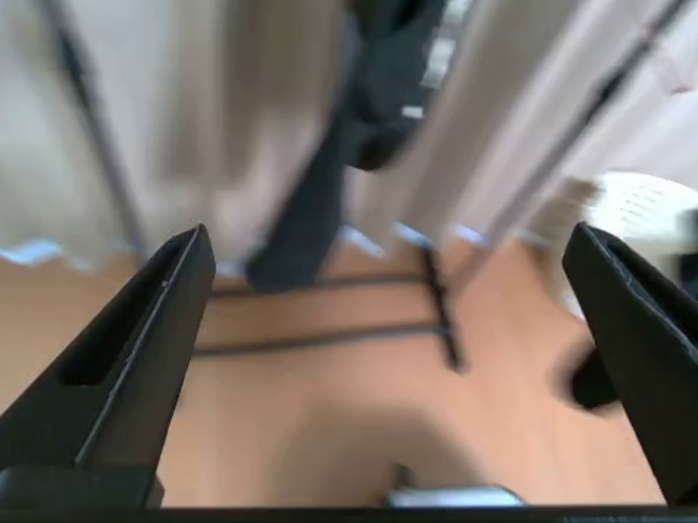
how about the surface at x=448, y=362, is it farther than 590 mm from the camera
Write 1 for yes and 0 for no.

1

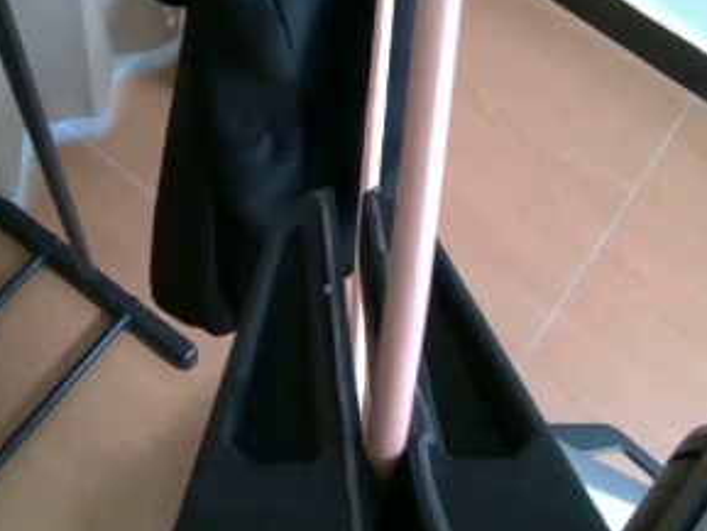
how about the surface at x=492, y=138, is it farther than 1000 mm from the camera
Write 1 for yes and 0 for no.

1

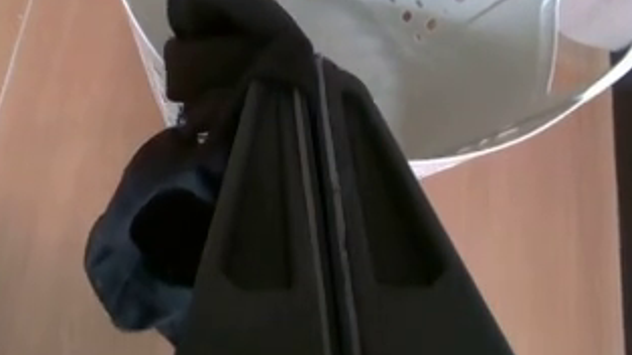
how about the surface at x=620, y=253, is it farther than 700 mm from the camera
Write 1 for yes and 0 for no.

1

